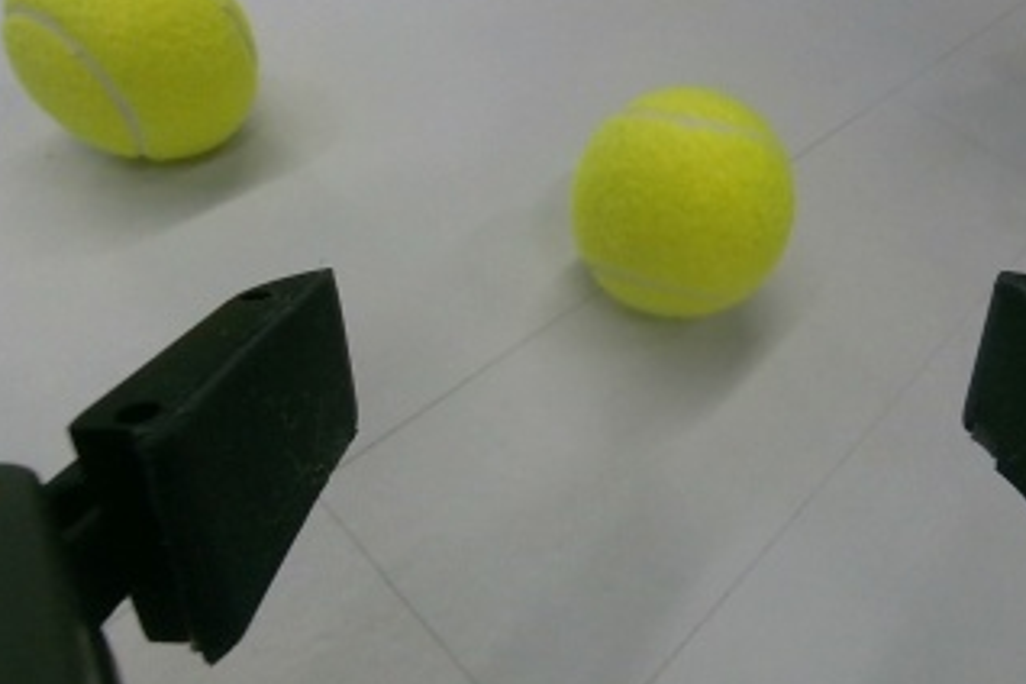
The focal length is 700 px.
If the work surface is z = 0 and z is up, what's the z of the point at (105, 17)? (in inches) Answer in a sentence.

It's 2.1 inches up.

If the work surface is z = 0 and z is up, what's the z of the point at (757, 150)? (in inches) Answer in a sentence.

It's 2.2 inches up.

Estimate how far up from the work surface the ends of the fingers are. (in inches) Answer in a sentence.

The drop is 3.4 inches.

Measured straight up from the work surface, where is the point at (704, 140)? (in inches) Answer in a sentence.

Its height is 2.4 inches.

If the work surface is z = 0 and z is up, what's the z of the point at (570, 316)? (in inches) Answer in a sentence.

It's 0.0 inches up.

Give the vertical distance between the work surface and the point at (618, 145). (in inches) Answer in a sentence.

Its height is 2.1 inches.

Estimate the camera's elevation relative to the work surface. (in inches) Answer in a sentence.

It's 6.7 inches up.

